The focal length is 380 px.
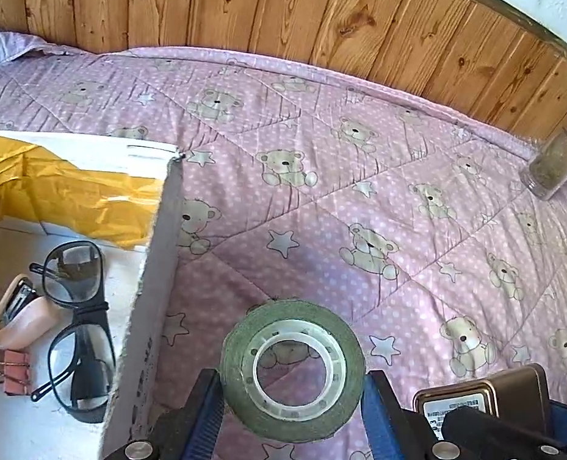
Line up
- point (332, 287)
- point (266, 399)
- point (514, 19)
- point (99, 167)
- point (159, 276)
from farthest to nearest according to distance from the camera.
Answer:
point (514, 19), point (332, 287), point (99, 167), point (159, 276), point (266, 399)

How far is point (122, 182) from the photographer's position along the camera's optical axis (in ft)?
0.770

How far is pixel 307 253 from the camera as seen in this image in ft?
1.092

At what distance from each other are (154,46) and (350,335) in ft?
1.741

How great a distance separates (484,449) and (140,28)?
59.5cm

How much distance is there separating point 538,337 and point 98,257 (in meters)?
0.448

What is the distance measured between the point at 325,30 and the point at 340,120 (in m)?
0.141

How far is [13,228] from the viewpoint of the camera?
274 mm

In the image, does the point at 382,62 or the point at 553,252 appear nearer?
the point at 553,252

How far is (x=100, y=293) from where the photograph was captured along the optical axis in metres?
0.244

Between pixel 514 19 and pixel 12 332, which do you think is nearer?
pixel 12 332

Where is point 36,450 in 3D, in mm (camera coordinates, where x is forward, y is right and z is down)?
(185, -176, 146)

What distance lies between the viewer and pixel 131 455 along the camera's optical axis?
69 mm

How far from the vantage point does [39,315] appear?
0.225 meters

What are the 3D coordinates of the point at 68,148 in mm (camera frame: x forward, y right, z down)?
(211, -138, -57)

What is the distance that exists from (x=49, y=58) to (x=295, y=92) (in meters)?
0.384

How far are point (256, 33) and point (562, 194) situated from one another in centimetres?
58.5

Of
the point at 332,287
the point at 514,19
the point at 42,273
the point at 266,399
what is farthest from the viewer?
the point at 514,19

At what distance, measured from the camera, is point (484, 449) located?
0.334 feet

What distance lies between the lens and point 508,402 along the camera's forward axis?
12.0cm

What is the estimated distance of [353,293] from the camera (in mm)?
322

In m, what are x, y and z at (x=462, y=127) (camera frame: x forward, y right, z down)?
(0.551, 0.290, -0.177)

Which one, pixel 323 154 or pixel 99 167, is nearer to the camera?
pixel 99 167
